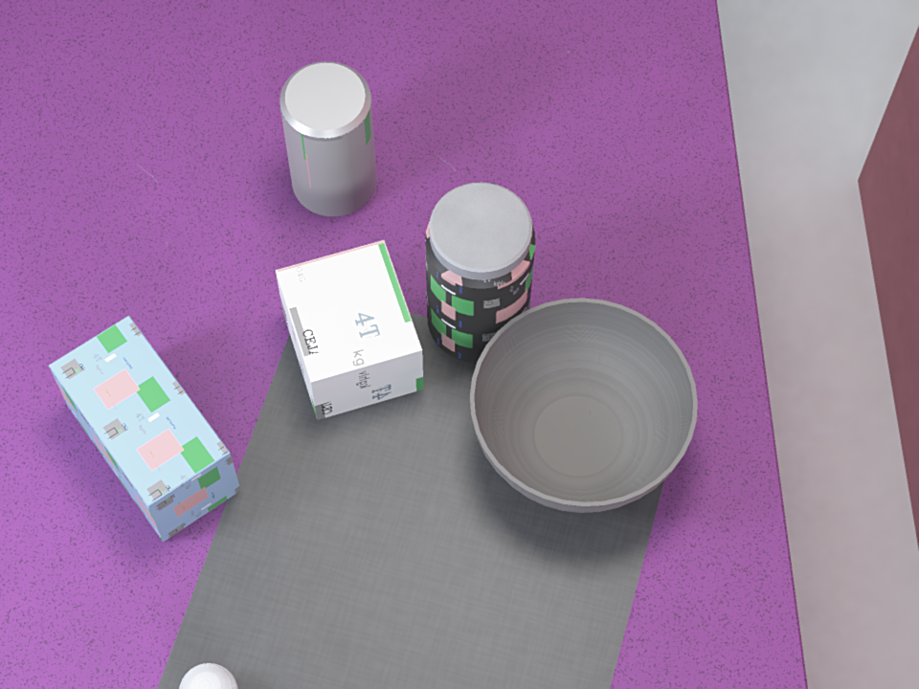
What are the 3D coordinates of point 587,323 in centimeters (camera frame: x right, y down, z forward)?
(9.3, -1.5, 132.1)

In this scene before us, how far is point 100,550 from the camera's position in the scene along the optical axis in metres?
1.29

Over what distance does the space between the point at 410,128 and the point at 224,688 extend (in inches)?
18.86

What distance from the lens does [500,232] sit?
1.24m

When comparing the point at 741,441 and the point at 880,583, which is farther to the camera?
the point at 880,583

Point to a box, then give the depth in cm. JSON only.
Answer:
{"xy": [350, 329], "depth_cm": 129.1}

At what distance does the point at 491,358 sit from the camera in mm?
1298

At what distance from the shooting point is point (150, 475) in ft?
4.06

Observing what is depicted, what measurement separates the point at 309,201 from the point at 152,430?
0.790ft

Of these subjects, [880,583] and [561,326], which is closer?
[561,326]

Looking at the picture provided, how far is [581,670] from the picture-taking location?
1.25 metres

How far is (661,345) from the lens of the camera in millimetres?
1299

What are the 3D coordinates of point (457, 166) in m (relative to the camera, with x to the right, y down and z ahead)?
(-0.002, -0.140, 1.430)

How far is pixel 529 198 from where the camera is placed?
1.42 m

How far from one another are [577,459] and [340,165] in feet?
0.91

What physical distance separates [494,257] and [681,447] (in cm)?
18.9

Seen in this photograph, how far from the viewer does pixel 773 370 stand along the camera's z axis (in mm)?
2031
